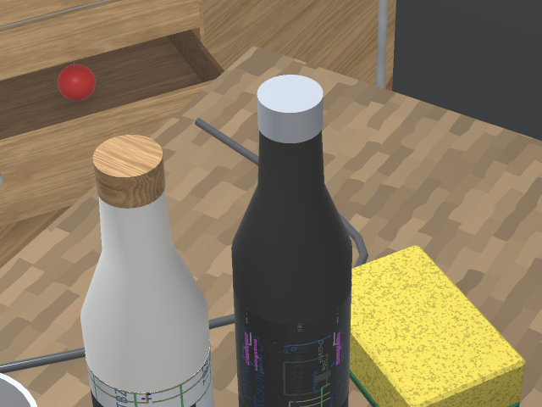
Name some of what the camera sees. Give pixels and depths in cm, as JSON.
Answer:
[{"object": "bottle", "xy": [142, 292], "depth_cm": 62.4}]

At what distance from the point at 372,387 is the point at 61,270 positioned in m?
0.225

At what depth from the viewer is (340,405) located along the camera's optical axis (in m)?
0.740

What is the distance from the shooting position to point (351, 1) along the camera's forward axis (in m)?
2.861

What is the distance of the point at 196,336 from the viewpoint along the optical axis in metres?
0.645

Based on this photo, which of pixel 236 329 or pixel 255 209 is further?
pixel 236 329

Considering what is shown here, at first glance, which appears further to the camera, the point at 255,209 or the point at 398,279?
the point at 398,279

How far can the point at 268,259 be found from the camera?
66.6cm

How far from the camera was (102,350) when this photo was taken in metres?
0.640

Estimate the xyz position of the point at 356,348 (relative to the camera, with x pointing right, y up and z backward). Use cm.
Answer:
(4.8, -8.1, -78.7)

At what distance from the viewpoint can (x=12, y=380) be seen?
2.298ft

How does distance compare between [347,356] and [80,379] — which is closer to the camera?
[347,356]

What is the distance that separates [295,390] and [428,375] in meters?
0.085

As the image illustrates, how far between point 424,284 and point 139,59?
1.597 meters

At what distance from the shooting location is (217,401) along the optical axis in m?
0.799

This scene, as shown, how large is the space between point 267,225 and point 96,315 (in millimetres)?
91

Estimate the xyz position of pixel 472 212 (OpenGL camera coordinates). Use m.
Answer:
(0.134, -0.006, -0.924)

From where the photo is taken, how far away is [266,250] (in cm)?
66.5
